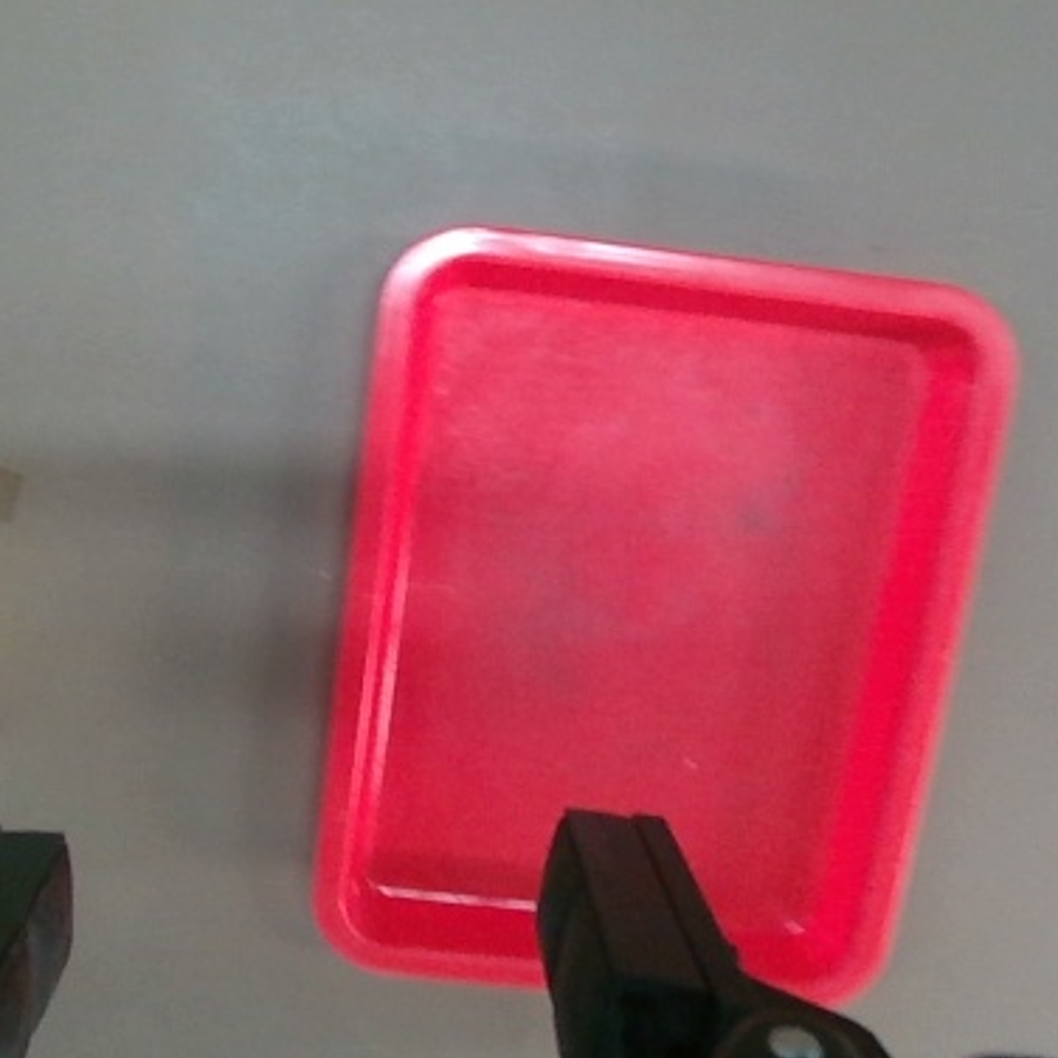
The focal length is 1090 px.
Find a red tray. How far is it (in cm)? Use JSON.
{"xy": [673, 491], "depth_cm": 48.3}
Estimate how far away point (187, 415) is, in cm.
47.8
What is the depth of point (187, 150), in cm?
45.8
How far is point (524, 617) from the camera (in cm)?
49.2
